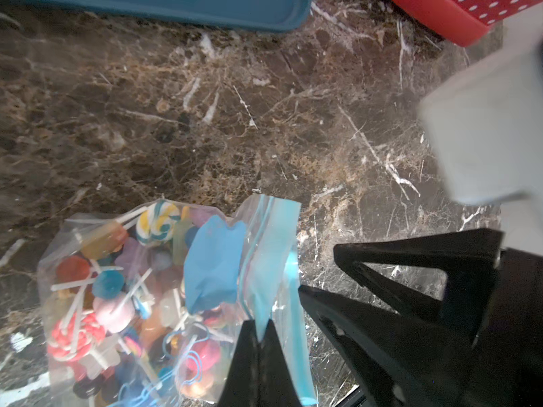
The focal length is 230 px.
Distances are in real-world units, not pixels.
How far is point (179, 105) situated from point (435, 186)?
1.133ft

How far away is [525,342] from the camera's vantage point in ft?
0.250

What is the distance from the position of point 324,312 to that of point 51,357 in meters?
0.150

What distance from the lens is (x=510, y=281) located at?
0.299ft

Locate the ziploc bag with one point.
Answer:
(272, 226)

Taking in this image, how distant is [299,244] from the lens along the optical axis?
0.707 ft

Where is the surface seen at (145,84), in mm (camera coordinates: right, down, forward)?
(-81, -72, 141)

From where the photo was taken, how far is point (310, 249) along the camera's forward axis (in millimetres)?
222

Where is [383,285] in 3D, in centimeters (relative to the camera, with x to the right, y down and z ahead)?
(7.0, 4.8, 14.8)

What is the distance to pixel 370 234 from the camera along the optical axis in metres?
0.268

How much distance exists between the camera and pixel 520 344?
0.076 metres

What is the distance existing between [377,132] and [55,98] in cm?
27.7

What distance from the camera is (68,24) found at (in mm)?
119

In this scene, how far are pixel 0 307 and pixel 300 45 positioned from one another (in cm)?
26.4

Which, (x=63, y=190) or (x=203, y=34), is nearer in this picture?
(x=63, y=190)

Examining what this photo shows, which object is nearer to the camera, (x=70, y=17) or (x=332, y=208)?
(x=70, y=17)

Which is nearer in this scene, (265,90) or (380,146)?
(265,90)

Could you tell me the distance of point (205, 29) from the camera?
159mm
